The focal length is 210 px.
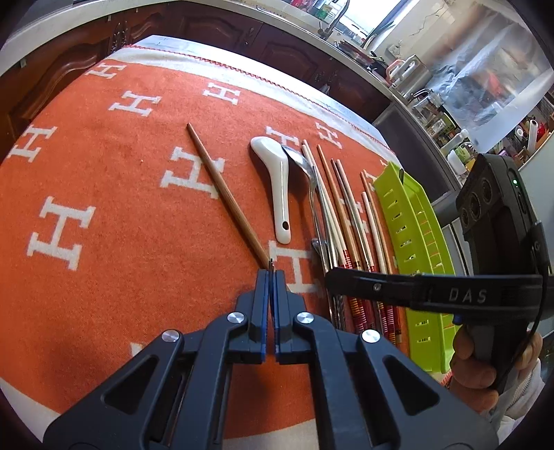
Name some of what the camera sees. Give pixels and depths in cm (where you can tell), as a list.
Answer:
- black strap (450, 294)
- orange cloth (104, 180): 11.6 cm
- green tray (409, 222): 22.8 cm

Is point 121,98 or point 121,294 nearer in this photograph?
point 121,294

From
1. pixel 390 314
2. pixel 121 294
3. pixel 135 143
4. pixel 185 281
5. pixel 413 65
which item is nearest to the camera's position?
pixel 121 294

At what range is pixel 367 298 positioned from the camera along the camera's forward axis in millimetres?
120

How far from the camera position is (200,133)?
18.4 centimetres

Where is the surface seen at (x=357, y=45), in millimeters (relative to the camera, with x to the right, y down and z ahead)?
(602, -1206, 1039)

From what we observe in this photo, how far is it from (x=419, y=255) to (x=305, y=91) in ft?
1.25

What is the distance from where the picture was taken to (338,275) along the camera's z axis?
13.9 centimetres

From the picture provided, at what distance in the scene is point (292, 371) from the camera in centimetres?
11.5

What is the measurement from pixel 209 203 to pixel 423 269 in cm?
23.3

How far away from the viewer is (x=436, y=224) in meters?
0.28

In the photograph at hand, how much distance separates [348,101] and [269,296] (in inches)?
42.91

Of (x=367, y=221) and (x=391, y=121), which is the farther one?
(x=391, y=121)

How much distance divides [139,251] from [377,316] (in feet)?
0.67

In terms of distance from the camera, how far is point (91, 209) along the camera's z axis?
0.10 metres

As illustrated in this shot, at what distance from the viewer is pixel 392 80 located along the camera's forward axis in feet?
3.13

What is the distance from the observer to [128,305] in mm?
92

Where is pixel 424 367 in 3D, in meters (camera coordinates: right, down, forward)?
(0.165, 0.163, 0.140)
